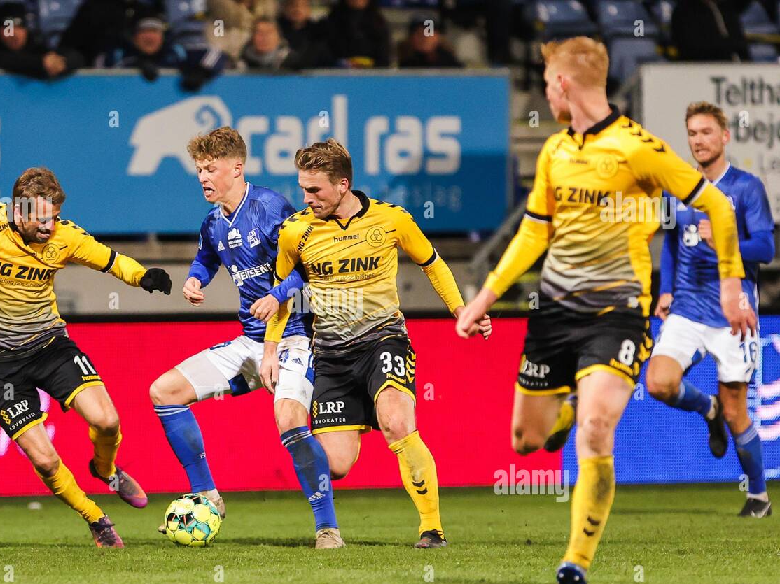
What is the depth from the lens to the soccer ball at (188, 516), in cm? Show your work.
Opposite edges: (163, 520), (222, 520)
Physical size across the view ≈ 31.2 cm
Size in the image = 222 − 163 = 59 px
Focal length ≈ 1450 px
Depth = focal length × physical size / size in the image = 1450 × 31.2 / 59 = 766.8 cm
